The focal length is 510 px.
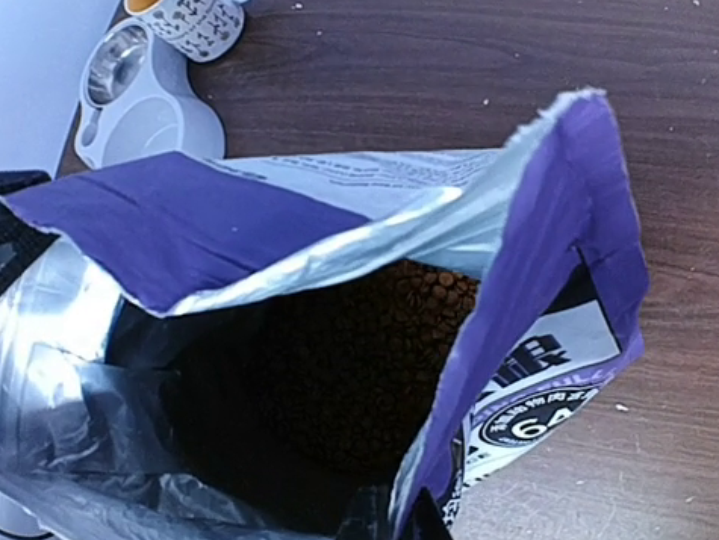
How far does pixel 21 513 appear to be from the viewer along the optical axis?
0.581m

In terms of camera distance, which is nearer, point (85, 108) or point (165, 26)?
point (165, 26)

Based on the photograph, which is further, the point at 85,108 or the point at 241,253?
the point at 85,108

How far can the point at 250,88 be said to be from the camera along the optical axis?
1.705ft

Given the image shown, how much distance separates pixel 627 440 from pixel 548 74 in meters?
0.304

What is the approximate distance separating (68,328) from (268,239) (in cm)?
8.4

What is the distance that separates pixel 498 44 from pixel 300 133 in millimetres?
205

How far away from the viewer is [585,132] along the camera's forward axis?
3.20 inches

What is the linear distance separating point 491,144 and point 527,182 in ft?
1.132

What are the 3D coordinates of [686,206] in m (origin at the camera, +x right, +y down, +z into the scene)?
(0.250, -0.045, 0.336)

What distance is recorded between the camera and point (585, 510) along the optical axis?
0.333 metres

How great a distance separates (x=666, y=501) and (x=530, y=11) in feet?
1.412

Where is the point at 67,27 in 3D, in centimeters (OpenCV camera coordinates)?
(-45.6, -36.1, 64.1)

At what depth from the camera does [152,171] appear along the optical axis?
0.131 m

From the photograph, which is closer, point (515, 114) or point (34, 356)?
point (34, 356)

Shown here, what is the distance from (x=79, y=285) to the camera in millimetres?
148

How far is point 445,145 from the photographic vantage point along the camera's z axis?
1.387 feet

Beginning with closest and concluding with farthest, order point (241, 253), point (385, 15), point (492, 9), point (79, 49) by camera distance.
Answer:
1. point (241, 253)
2. point (492, 9)
3. point (385, 15)
4. point (79, 49)

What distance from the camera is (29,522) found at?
0.571 m

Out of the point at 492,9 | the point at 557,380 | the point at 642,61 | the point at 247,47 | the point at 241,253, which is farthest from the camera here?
the point at 247,47

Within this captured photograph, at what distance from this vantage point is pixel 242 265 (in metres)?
0.110

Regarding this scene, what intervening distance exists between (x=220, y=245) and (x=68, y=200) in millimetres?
42

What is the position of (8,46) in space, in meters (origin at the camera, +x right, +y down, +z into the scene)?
(-0.506, -0.305, 0.564)
